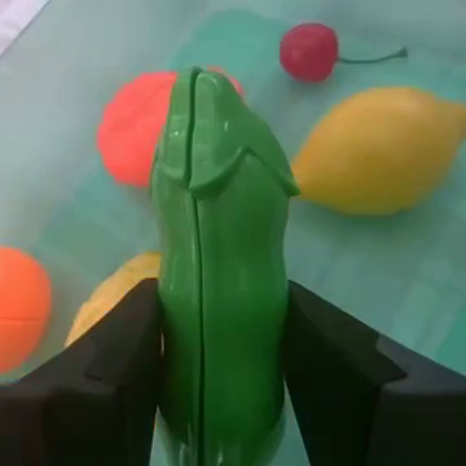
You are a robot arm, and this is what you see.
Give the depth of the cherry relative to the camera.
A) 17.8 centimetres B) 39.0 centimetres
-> A
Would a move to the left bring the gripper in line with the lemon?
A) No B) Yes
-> A
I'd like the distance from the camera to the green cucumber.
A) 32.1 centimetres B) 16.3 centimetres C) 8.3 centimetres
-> C
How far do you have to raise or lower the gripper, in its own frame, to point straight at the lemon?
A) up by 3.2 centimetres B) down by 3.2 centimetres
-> A
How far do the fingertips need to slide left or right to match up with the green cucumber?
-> left by 0.4 centimetres
